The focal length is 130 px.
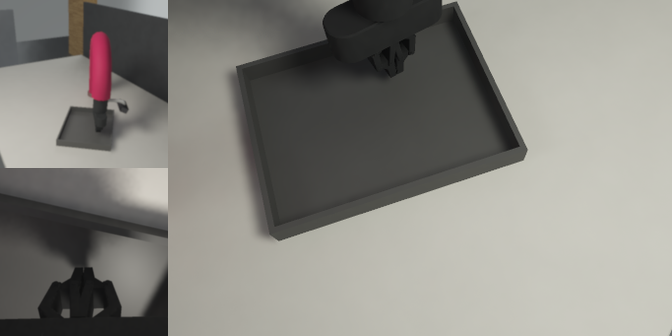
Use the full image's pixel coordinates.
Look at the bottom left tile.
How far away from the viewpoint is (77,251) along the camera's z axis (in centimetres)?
14.4

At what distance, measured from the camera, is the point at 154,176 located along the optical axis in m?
0.107

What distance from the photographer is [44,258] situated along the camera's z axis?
15.2 centimetres

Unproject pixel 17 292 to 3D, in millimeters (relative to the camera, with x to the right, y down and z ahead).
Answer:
(-84, 51, 180)

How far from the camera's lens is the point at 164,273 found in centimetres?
14.8

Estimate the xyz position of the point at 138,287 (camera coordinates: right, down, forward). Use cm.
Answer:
(6.5, 4.1, 16.0)

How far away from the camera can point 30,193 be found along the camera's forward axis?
0.124 m

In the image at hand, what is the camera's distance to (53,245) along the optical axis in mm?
143

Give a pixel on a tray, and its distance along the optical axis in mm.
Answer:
[43, 252], 149 mm

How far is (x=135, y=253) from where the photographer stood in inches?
5.46

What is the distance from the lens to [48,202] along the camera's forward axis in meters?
0.125
